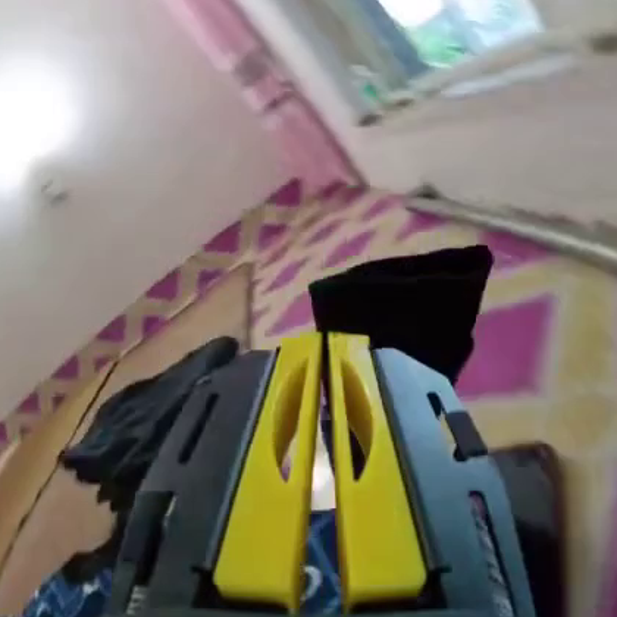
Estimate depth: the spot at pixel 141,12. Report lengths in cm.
176.1 centimetres
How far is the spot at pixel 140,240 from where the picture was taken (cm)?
204.7 centimetres
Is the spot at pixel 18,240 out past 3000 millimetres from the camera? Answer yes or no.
no
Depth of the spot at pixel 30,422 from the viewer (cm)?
214.5 centimetres
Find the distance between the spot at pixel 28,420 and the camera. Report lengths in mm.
2149 millimetres
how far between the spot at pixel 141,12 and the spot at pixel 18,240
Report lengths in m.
1.362 metres
